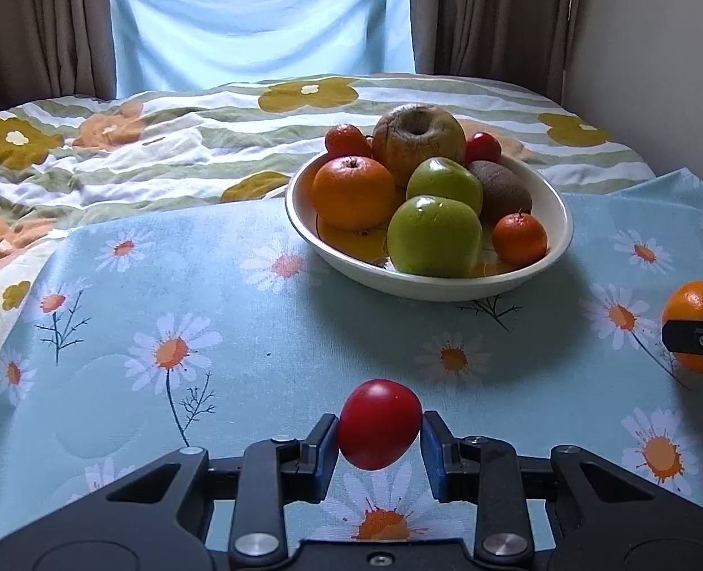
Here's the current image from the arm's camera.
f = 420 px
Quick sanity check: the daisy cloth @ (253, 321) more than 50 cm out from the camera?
nope
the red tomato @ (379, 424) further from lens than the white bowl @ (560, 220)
nope
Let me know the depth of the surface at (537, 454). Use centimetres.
around 17.4 cm
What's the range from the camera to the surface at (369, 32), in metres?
around 1.356 m
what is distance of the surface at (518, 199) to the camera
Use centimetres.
around 27.8 cm
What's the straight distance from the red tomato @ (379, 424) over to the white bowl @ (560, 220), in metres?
around 0.209 m
